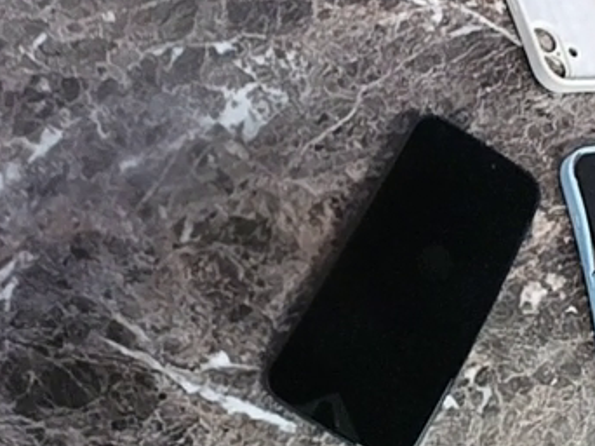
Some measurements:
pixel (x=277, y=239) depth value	10.0 inches
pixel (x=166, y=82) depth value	10.5 inches
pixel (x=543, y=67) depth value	11.3 inches
